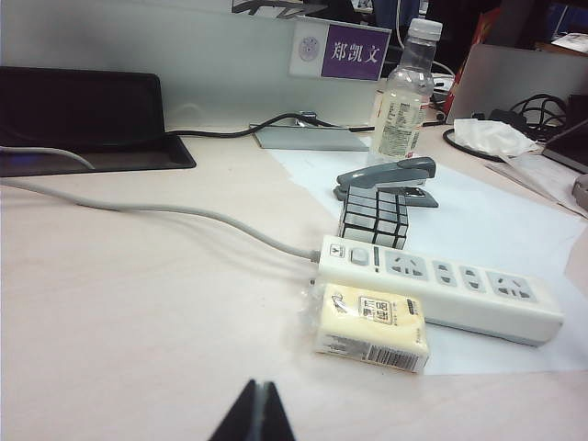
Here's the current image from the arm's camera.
Query: How far is the spot at pixel (96, 132) located from the spot at pixel (212, 400) (m)? Leave out the unit.
Result: 0.424
Query: Is the spot at pixel (570, 189) less than 1.5 m from the camera? Answer yes or no.
Result: yes
Query: From the camera, how far is the spot at pixel (232, 14) (m)? Leave out the unit.
Result: 0.596
Query: Give me the range from the camera to the spot at pixel (212, 400). Measure in m. Leave out the unit.
Result: 0.255
Query: Is the spot at pixel (32, 406) out past 0.5 m from the camera? Answer yes or no.
Result: no
Query: What's the depth of the spot at pixel (400, 243) in this frame (m)? Leave out the unit.
Result: 0.375
Query: In the actual world, the spot at pixel (400, 243) is how far from the spot at pixel (32, 406) (m)? Leave out the unit.
Result: 0.290
